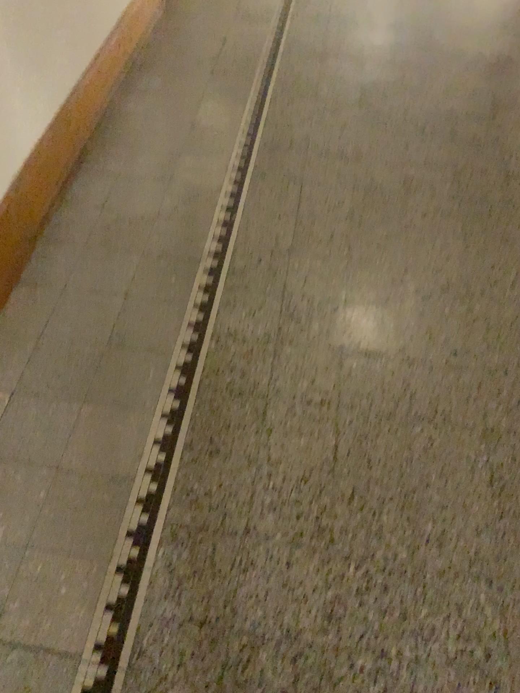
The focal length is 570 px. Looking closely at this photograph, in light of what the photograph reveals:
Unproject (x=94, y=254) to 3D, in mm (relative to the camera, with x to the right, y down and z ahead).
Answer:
(-559, -289, 1951)

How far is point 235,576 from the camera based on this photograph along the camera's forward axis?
132 centimetres

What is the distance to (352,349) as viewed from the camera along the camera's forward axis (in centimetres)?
173

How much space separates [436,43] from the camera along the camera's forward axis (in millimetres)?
2988

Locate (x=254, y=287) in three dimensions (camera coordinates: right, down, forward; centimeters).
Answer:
(-1, -17, 188)

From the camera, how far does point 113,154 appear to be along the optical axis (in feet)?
7.58

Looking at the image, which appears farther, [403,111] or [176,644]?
[403,111]

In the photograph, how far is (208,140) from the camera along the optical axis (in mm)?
2387

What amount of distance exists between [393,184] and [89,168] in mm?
1193

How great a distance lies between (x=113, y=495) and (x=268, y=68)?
2222mm

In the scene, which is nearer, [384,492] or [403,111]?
[384,492]

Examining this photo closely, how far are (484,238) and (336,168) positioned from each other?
64 cm

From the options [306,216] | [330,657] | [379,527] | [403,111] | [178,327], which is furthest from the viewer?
[403,111]

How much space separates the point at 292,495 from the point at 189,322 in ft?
2.08

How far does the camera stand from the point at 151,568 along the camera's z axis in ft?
4.33

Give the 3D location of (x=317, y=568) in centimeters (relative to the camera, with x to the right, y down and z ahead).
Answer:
(14, 53, 134)

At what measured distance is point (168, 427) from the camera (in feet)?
5.09

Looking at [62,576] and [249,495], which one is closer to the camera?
[62,576]

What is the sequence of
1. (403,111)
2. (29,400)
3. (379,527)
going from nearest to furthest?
(379,527) < (29,400) < (403,111)

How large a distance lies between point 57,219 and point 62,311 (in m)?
0.45

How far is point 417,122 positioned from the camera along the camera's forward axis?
2523mm

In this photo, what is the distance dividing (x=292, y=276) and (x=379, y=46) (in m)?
1.74

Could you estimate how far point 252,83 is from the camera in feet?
8.82
